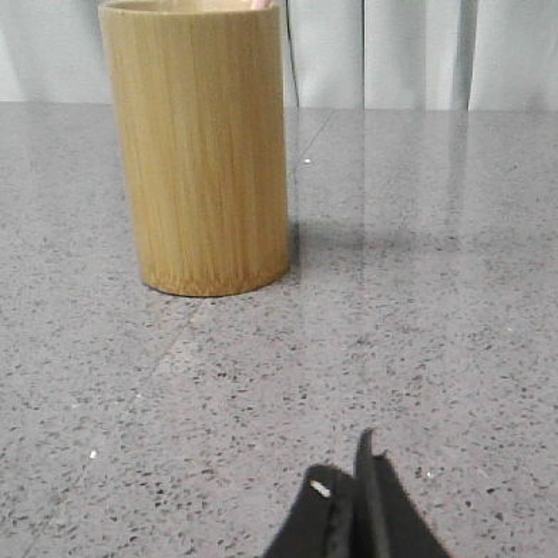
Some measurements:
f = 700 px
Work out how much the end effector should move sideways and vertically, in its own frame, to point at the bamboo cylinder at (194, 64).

6 centimeters left and 7 centimeters up

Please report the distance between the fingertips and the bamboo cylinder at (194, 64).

About 24 centimeters

